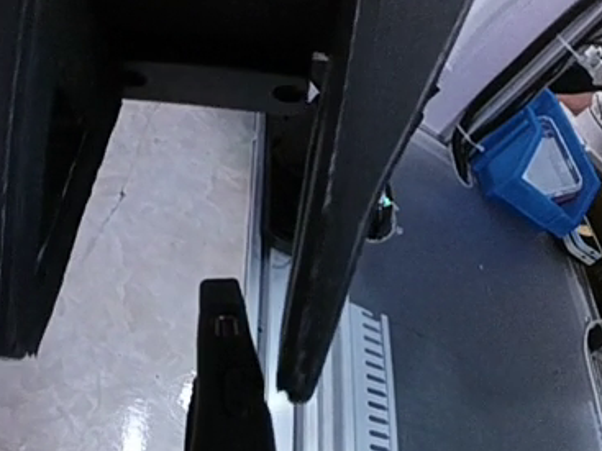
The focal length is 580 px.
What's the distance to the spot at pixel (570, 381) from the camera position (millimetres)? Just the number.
599
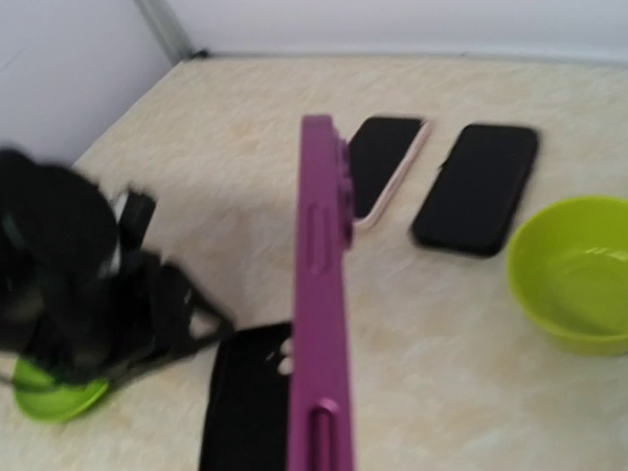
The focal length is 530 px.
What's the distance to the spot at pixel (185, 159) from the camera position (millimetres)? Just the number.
665
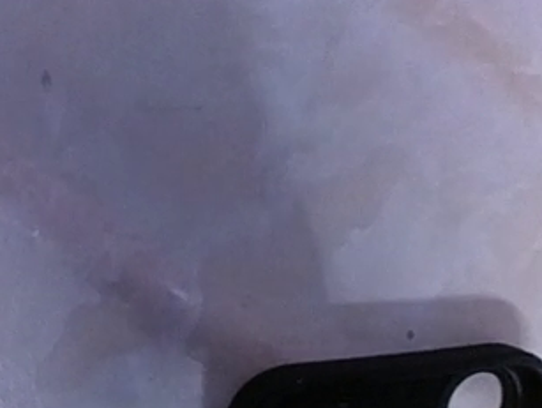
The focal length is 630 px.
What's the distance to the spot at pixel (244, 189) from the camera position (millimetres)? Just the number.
119
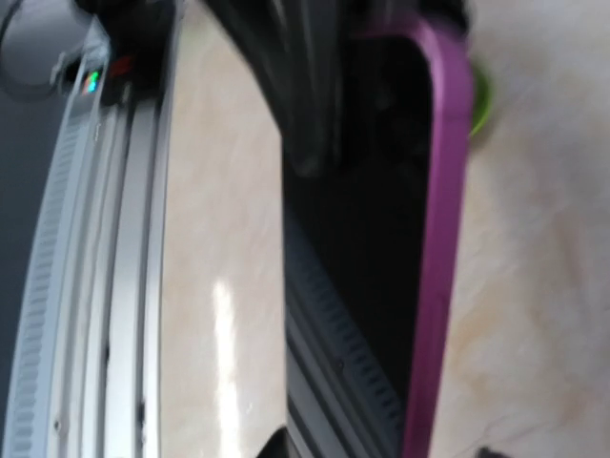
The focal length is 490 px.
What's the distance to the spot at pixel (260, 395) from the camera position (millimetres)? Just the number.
298
